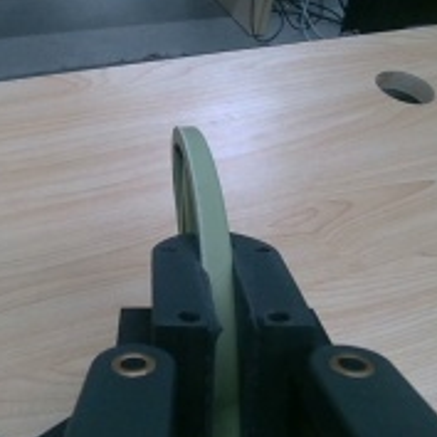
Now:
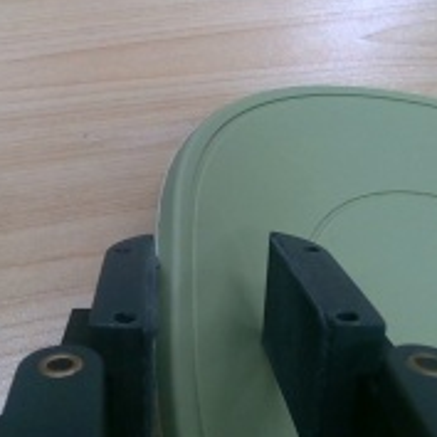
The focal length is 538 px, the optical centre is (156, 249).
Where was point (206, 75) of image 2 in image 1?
out of view
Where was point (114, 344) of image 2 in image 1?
on the gripper
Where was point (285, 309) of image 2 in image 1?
on the gripper
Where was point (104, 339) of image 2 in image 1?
on the gripper
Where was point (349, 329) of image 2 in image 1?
on the gripper
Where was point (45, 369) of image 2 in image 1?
on the gripper
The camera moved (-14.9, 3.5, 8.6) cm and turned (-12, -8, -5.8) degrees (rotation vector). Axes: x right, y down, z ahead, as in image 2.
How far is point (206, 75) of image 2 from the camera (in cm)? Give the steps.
In image 1: out of view, so can't triangulate
Depth by eye ≈ 17.7 cm
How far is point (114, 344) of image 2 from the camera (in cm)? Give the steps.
In image 1: it moves with the camera, so can't triangulate
Depth by eye ≈ 7.5 cm
